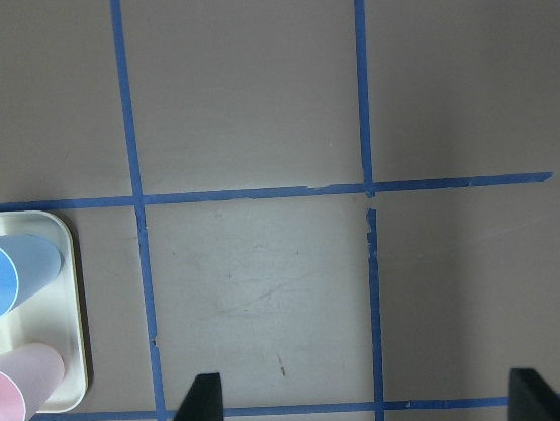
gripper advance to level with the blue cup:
265 mm.
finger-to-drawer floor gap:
No drawer floor in this image.
